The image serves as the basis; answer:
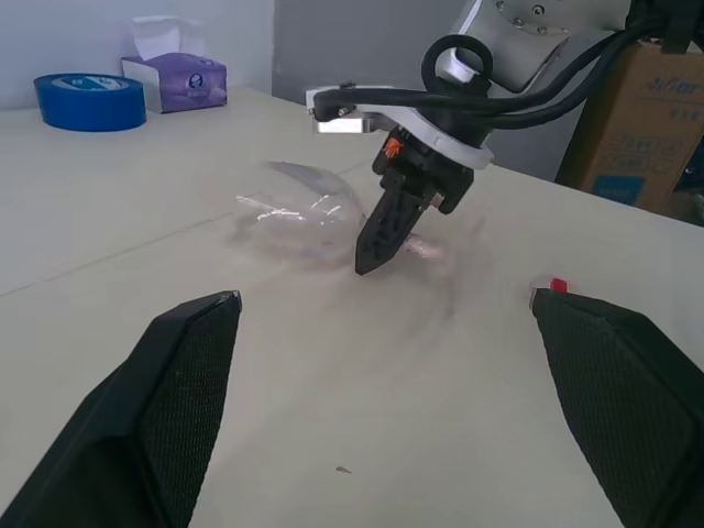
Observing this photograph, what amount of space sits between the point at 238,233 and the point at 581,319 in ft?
1.01

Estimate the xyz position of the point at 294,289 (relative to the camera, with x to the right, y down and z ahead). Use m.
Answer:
(-0.040, 0.017, 0.303)

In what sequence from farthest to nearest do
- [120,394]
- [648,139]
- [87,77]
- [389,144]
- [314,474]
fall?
[648,139], [87,77], [389,144], [314,474], [120,394]

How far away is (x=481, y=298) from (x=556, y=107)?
0.496ft

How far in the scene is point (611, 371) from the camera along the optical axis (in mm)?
73

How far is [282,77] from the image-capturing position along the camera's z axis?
2.891 feet

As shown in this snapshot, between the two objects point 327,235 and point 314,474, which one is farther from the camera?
point 327,235

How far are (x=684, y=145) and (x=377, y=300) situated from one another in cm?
106.9

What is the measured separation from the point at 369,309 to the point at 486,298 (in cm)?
9.3

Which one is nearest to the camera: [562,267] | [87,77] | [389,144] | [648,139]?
[389,144]

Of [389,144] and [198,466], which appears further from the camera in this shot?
[389,144]

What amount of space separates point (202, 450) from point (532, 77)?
0.875 feet

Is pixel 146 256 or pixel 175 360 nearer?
pixel 175 360

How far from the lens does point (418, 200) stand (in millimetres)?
282

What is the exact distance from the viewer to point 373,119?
0.836 ft

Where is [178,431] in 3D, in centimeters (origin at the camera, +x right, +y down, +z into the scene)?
(-2.7, 2.6, 6.8)

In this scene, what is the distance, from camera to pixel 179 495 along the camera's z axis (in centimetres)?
6.7

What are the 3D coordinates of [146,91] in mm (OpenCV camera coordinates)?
(-298, -253, 628)

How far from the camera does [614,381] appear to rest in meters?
0.07

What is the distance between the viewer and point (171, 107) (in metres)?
0.64

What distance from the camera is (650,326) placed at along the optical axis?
74 mm

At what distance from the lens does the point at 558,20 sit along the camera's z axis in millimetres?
230

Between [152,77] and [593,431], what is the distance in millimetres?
694
